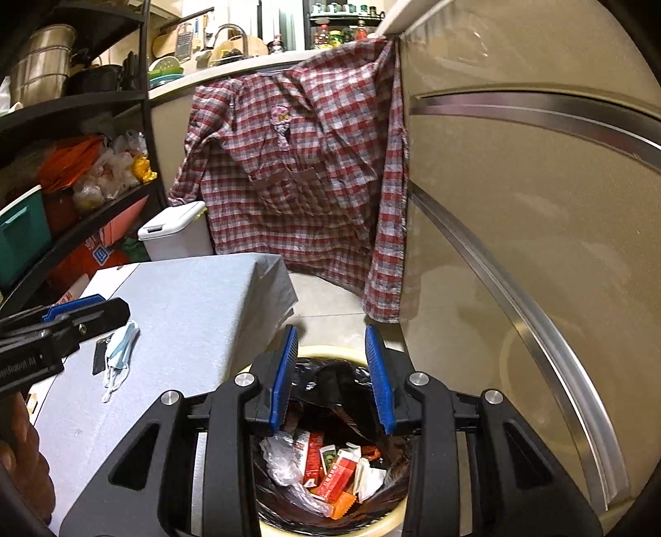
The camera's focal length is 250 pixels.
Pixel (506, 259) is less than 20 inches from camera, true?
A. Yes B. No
A
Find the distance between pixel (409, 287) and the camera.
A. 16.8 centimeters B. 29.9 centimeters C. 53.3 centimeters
C
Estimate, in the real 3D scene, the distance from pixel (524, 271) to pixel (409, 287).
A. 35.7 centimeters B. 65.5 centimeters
A
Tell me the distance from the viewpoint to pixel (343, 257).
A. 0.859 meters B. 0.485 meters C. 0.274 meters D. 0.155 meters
A
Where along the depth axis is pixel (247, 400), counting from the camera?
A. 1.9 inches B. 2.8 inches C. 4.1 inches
B
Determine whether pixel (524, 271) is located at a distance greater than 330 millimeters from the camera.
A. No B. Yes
A
